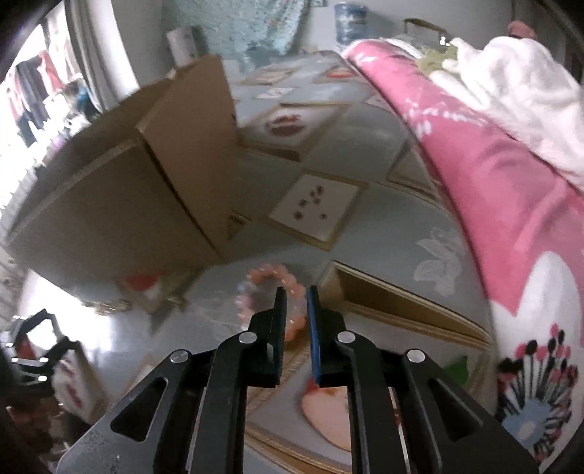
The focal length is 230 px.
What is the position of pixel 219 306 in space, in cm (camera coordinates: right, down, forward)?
(-5.6, 4.7, 14.5)

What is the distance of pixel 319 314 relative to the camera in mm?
95

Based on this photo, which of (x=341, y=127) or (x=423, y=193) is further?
(x=341, y=127)

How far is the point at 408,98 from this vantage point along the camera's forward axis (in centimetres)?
26.0

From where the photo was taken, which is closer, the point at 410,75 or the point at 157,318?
the point at 157,318

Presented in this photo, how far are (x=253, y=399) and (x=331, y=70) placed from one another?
524 mm

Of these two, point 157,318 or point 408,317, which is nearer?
point 408,317

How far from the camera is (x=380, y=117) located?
23.1 centimetres

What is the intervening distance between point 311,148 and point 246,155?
0.244 feet

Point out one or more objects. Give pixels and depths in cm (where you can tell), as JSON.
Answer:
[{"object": "cardboard box", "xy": [145, 175], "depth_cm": 8.4}, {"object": "pink bead bracelet", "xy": [272, 291]}]

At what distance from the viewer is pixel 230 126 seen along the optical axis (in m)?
0.23

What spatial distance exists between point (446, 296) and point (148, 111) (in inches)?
15.19

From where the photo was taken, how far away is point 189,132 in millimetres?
118

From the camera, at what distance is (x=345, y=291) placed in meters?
0.14

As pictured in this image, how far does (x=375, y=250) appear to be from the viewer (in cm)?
14.7

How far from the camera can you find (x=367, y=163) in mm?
193

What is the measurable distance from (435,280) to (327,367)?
97 millimetres

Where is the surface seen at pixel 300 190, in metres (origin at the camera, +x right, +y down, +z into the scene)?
(0.001, -0.042, 0.192)
